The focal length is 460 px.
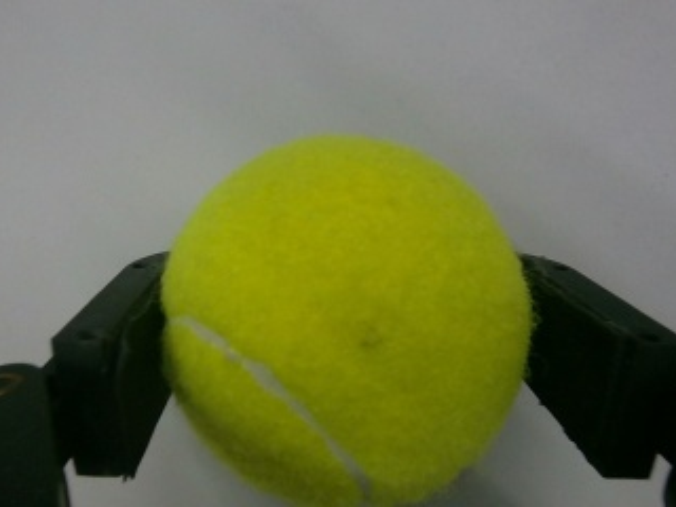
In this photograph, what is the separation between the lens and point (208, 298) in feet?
0.232

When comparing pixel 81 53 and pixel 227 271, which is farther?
pixel 81 53

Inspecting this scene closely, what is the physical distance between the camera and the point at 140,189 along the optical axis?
0.130m

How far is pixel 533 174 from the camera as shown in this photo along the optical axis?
13.8 centimetres

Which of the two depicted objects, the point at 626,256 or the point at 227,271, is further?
the point at 626,256

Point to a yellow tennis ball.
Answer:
(345, 317)

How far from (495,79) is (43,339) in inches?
5.98

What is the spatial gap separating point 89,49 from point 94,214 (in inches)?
2.24

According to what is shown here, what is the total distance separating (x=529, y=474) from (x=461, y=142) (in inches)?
3.58

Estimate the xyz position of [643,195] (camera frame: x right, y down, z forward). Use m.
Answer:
(0.087, -0.017, 0.138)

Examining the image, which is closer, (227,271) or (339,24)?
(227,271)

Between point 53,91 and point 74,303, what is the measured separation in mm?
69

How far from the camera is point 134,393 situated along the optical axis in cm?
6.8

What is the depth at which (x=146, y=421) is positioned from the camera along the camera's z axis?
7.2 cm

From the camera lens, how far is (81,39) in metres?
0.143

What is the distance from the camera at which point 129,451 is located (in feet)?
0.219

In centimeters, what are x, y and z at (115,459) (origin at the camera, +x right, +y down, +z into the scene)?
(-3.3, 3.1, 6.5)

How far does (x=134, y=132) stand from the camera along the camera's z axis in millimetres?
135
